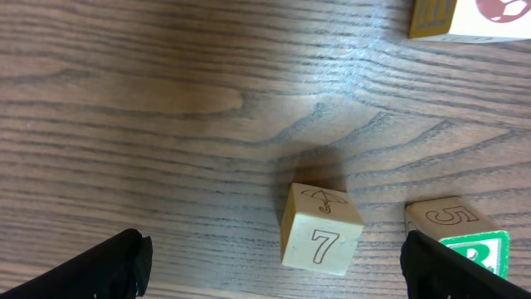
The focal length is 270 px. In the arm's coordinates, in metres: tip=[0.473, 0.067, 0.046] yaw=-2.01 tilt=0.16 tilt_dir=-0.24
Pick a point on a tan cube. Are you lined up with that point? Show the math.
Tan cube: pixel (323, 228)
Going straight down, the gripper lands at: (267, 187)
Offset right in the image ~ 0.024 m
Offset up in the image ~ -0.004 m
Image right, in the arm's axes = (cos(yaw), sin(yaw)) = (cos(-2.01), sin(-2.01)) = (-0.425, -0.905)
Image up, in the arm's axes = (-sin(yaw), cos(yaw)) = (0.905, -0.425)
Move = offset right * image right + offset up * image up = 0.024 * (-0.425, -0.905) + (-0.004) * (0.905, -0.425) = (-0.014, -0.020) m
Goal = tip + move = (0.473, 0.067) + (-0.014, -0.020) = (0.459, 0.047) m
Length of the move = sqrt((-0.014)**2 + (-0.020)**2) = 0.024 m
Lined up (within 0.02 m)? 0.024 >= 0.02, so no
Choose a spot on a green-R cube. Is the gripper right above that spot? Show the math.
Green-R cube: pixel (462, 235)
Going straight down, the gripper lands at: (267, 187)
Offset right in the image ~ 0.084 m
Offset up in the image ~ -0.007 m
Image right, in the arm's axes = (cos(yaw), sin(yaw)) = (cos(-2.01), sin(-2.01)) = (-0.425, -0.905)
Image up, in the arm's axes = (-sin(yaw), cos(yaw)) = (0.905, -0.425)
Move = offset right * image right + offset up * image up = 0.084 * (-0.425, -0.905) + (-0.007) * (0.905, -0.425) = (-0.042, -0.073) m
Goal = tip + move = (0.473, 0.067) + (-0.042, -0.073) = (0.431, -0.006) m
Length of the move = sqrt((-0.042)**2 + (-0.073)**2) = 0.084 m
Lined up (within 0.02 m)? 0.084 >= 0.02, so no
